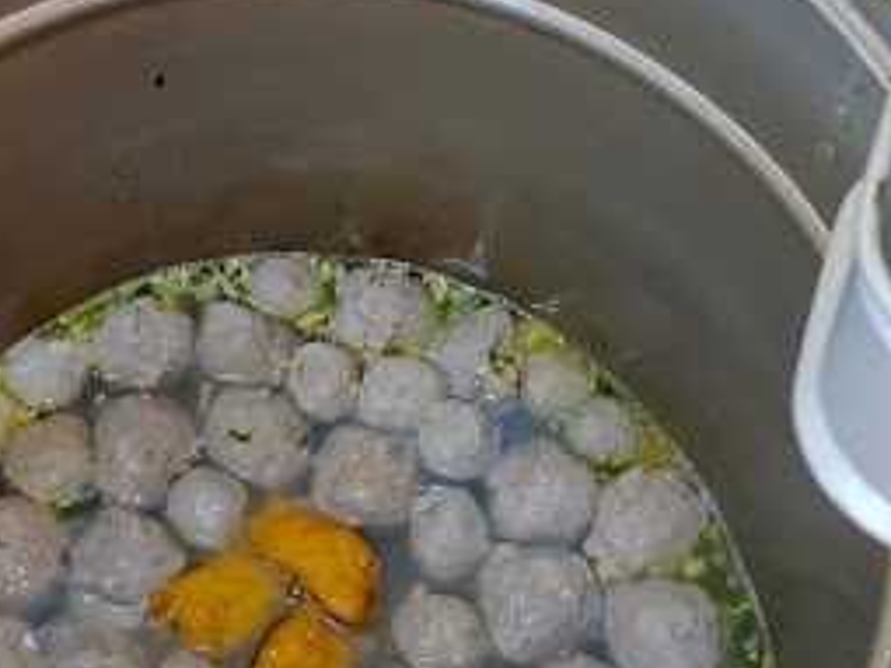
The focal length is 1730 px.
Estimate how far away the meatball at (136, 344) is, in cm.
100.6
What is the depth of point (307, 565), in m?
0.907
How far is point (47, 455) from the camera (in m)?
0.955
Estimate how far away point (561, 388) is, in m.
0.988
